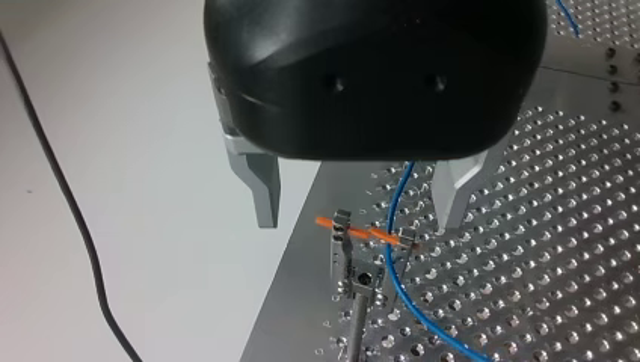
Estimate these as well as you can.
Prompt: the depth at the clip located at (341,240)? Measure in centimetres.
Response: ~18.3 cm

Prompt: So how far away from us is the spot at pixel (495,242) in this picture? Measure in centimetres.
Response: ~36.2 cm

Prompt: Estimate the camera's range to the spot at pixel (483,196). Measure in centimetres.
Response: ~38.8 cm

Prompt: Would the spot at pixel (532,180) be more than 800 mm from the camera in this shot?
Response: No

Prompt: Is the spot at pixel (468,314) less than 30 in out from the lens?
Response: Yes

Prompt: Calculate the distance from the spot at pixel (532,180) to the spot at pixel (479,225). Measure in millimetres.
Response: ~72 mm

